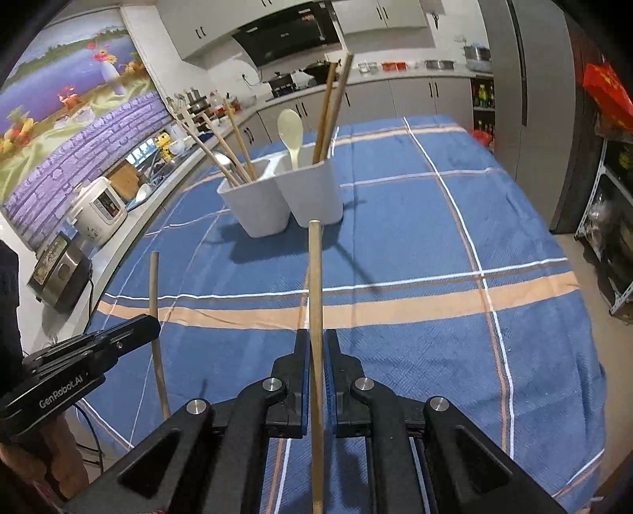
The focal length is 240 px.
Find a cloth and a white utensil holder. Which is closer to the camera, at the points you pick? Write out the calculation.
Cloth: pixel (451, 291), depth ≈ 20.6 cm
White utensil holder: pixel (311, 189), depth ≈ 27.5 cm
Depths: 20.6 < 27.5
Closer to the camera: cloth
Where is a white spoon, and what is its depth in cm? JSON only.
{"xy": [289, 122], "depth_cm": 27.7}
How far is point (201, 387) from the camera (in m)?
0.223
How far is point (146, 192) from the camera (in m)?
1.069
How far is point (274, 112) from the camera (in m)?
1.829
